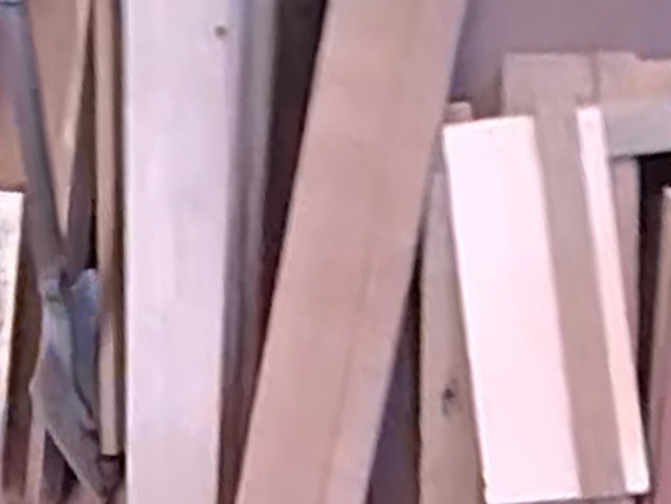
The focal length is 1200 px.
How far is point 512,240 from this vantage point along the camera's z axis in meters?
1.439

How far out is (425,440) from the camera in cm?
151.8

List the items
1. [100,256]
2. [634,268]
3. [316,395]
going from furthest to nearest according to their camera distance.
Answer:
[100,256] > [316,395] > [634,268]

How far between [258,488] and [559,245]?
51.6 cm

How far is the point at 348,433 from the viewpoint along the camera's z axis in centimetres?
155.6

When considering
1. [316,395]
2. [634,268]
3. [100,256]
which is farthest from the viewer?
[100,256]

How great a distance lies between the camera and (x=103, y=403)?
1802 mm

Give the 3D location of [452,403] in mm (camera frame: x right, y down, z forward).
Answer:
(147, 189, 1497)

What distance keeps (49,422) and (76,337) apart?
5.46 inches

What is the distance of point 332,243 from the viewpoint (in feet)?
4.918

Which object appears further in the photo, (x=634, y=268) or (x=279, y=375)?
(x=279, y=375)

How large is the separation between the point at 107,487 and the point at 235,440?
13.65 inches

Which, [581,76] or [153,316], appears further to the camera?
[153,316]

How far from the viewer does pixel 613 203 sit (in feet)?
4.526

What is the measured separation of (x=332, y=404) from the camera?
1.561 m

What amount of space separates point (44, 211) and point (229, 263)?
0.281m

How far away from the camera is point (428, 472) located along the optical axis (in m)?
1.517

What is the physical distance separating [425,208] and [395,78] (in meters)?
0.168

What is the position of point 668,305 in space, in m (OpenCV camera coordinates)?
(0.360, 0.057, 1.293)

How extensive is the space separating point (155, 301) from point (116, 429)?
21.8 centimetres

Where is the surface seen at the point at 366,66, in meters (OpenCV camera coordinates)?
(0.036, -0.217, 1.407)

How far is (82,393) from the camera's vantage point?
1785 millimetres

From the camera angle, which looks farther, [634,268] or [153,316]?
[153,316]
